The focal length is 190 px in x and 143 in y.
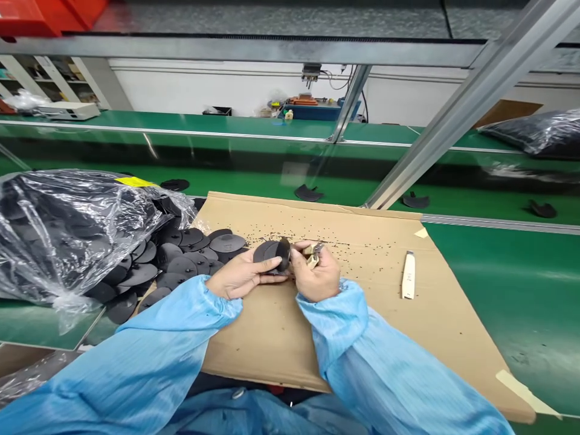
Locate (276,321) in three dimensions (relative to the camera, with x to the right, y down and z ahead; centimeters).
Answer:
(-2.3, 21.9, 30.3)

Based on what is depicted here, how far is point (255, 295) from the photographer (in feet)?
1.08

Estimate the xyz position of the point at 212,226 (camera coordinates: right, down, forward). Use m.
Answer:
(-0.185, 0.029, 0.428)

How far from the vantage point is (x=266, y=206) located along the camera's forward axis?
496mm

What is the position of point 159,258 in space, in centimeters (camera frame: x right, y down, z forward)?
(-25.1, 10.5, 33.0)

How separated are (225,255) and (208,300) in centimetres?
15.1

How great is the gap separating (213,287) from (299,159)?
1.52m

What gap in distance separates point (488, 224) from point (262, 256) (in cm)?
54.4

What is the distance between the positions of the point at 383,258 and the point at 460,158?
2522mm

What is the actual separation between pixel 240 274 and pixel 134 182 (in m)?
0.37

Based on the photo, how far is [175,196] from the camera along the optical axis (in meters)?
0.41

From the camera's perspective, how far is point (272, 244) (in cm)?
34.5

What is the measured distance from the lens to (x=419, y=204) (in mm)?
620

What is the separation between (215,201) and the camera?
1.555ft

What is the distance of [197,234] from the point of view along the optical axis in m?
0.38

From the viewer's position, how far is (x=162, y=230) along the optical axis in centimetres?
37.1

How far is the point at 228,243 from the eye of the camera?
0.39 m
